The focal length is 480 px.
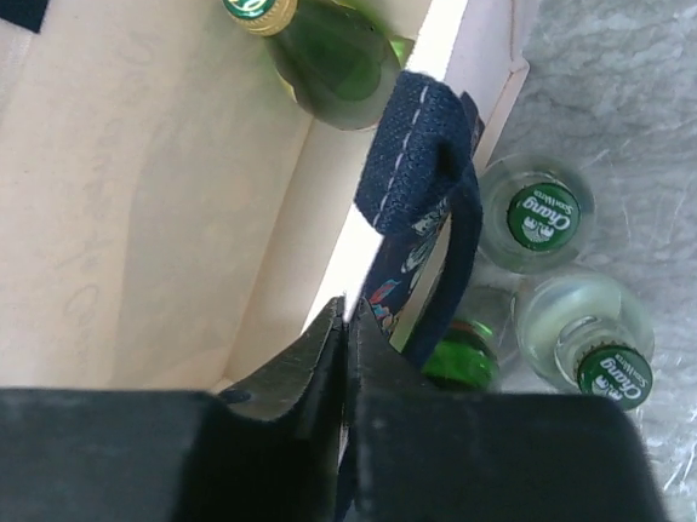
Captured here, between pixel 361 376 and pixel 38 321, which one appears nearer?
pixel 361 376

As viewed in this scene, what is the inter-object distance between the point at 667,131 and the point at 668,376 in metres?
0.17

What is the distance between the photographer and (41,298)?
206mm

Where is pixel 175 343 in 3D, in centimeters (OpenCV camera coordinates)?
(-11.5, 5.4, 32.0)

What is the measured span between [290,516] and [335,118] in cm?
25.8

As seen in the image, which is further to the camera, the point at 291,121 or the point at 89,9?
the point at 291,121

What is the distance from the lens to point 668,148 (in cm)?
30.9

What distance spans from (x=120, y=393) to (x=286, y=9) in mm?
185

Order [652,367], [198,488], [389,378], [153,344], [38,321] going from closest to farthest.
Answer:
[198,488] → [389,378] → [38,321] → [153,344] → [652,367]

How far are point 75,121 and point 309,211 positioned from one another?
211 millimetres

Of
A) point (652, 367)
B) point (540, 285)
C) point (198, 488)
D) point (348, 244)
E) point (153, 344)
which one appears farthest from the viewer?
point (652, 367)

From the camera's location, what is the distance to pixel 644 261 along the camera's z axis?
0.32 meters

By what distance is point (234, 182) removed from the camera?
0.30 metres

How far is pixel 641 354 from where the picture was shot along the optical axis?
181 mm

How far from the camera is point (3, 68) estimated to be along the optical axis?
152 millimetres

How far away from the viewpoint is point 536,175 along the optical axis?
0.22 meters

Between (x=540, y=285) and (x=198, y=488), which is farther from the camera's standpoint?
(x=540, y=285)

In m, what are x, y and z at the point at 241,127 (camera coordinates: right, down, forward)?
(-0.063, -0.078, 0.280)

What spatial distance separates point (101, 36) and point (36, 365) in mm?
146

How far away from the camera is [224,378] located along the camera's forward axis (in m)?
0.41

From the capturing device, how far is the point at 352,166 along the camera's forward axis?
36.5cm

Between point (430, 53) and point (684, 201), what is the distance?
27.4 centimetres

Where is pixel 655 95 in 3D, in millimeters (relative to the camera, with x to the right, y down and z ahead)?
(206, -112, 308)
